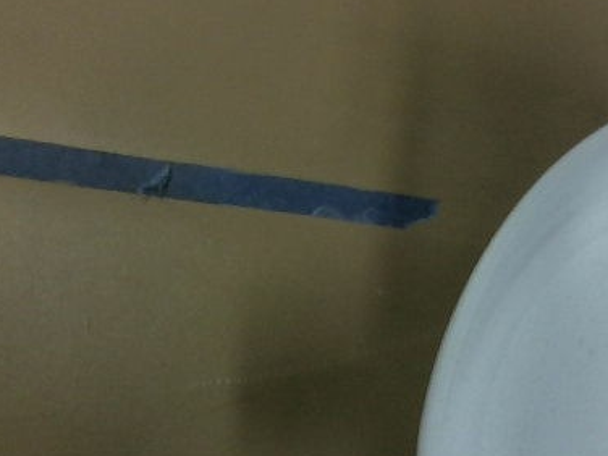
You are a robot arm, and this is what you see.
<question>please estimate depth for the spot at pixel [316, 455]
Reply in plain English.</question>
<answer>The spot at pixel [316, 455] lies at roughly 21.4 cm from the camera.</answer>
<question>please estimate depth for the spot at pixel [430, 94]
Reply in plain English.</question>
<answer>The spot at pixel [430, 94] lies at roughly 21.6 cm from the camera.</answer>
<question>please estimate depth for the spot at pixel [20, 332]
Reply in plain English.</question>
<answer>The spot at pixel [20, 332] lies at roughly 19.9 cm from the camera.</answer>
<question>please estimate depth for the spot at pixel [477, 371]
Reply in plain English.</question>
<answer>The spot at pixel [477, 371] lies at roughly 18.4 cm from the camera.</answer>
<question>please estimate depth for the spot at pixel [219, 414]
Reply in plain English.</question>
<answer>The spot at pixel [219, 414] lies at roughly 20.9 cm from the camera.</answer>
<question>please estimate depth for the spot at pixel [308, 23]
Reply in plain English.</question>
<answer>The spot at pixel [308, 23] lies at roughly 20.9 cm from the camera.</answer>
